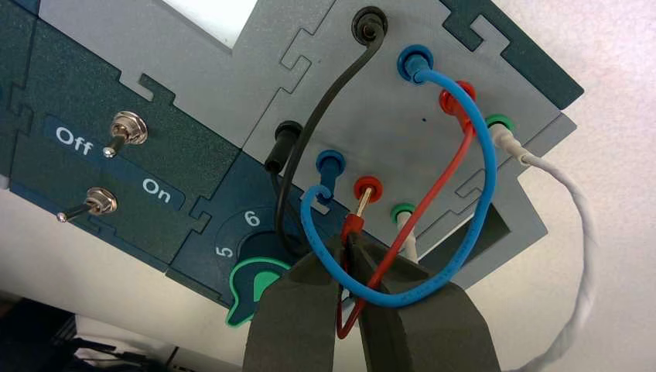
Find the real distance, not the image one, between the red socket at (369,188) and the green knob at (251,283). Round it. It comes to 3 in.
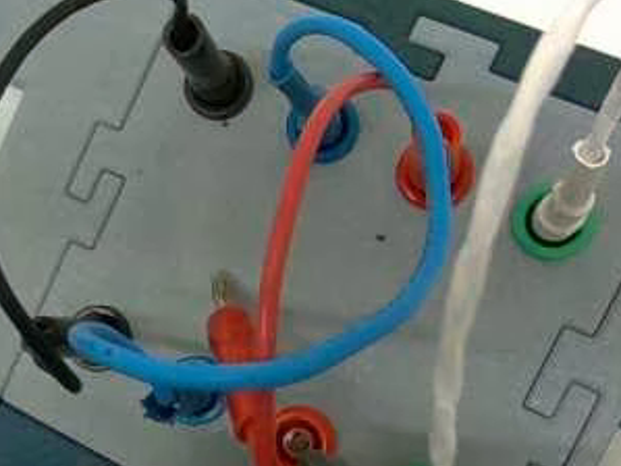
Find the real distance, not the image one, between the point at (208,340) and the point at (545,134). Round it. It comes to 3 in.
